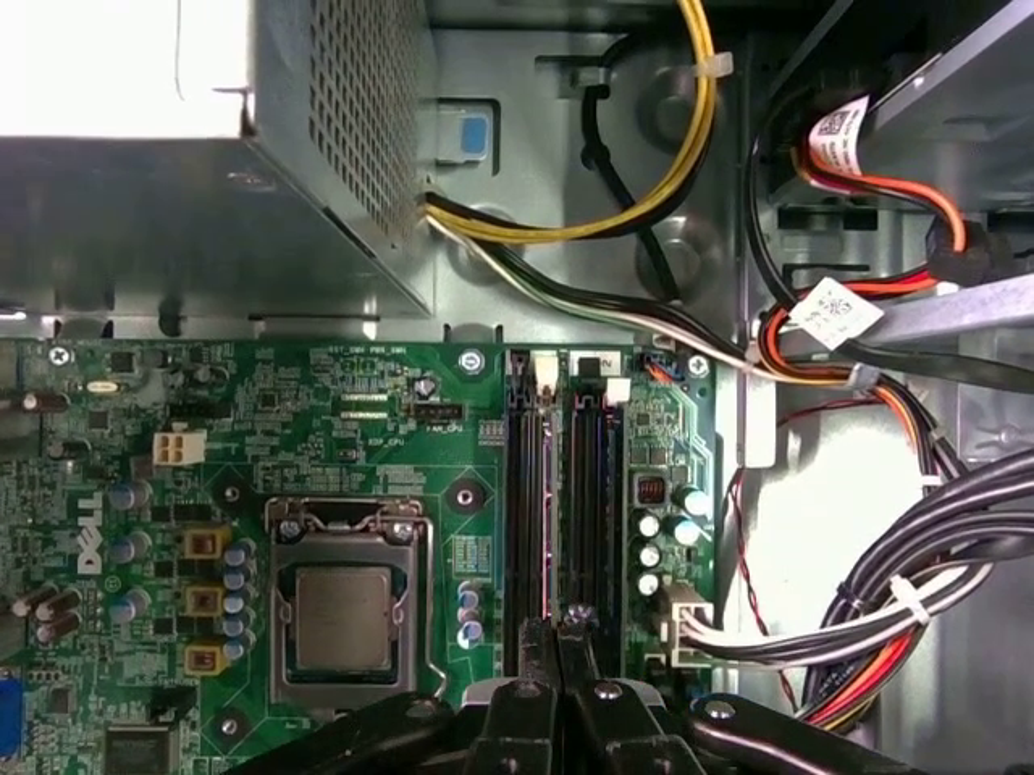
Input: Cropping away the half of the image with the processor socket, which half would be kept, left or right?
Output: Right.
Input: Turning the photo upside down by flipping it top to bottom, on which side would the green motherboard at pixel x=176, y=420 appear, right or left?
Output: Left.
